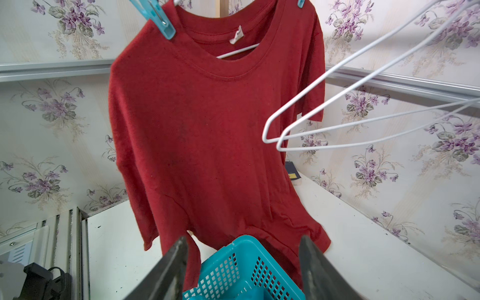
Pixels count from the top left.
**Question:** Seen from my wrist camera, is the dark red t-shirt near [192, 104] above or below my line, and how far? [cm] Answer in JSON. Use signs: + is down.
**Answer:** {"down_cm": -3.5}

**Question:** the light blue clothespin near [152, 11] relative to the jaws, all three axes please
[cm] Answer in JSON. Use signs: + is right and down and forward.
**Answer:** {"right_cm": -9.0, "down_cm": -12.7, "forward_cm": 14.0}

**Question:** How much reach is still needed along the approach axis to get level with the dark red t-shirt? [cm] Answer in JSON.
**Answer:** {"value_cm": 17.2}

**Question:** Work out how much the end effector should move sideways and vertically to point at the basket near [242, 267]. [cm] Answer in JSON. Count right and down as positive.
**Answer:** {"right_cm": 0.0, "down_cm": 30.2}

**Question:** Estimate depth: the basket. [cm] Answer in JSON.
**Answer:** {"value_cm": 37.8}

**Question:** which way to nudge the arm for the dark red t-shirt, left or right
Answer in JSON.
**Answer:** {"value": "left"}

